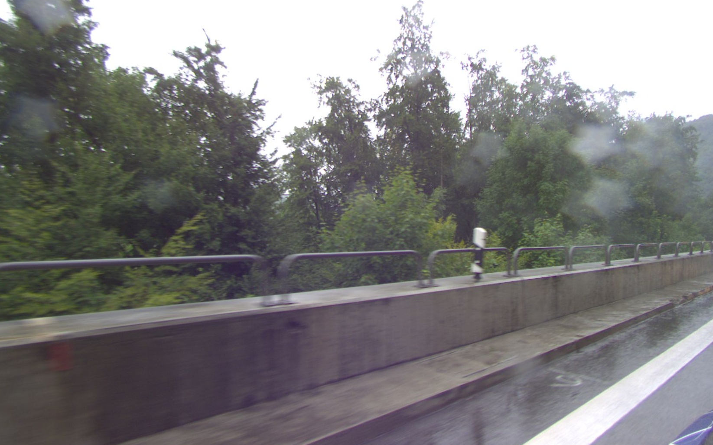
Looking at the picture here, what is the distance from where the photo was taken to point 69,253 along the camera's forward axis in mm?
11160

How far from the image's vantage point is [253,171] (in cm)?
1727

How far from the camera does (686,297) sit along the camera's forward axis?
960 cm

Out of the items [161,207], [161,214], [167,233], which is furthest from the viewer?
[167,233]

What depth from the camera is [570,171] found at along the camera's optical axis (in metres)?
25.3

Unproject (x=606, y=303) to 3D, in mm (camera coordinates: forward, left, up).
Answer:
(8266, -4679, -1462)

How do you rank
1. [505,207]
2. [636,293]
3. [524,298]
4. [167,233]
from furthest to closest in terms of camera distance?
[505,207] → [167,233] → [636,293] → [524,298]

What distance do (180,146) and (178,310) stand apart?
205 inches

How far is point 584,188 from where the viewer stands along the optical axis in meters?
24.9

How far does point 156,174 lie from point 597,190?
21.4 metres

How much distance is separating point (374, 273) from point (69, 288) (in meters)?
8.28

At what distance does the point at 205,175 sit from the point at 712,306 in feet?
47.7

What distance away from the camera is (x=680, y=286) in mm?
11236

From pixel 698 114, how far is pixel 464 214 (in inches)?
1804

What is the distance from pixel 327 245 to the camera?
580 inches

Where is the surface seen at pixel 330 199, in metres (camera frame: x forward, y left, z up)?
(34.38, 2.09, 1.78)

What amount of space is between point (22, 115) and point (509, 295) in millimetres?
15622

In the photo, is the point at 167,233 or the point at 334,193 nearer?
the point at 167,233

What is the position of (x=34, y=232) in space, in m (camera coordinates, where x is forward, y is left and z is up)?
(10.34, 8.00, -0.24)

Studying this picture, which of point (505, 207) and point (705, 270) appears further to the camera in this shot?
point (505, 207)

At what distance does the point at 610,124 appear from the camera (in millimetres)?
46193

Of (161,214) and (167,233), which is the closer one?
(161,214)

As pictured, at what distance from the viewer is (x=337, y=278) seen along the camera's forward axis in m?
19.0
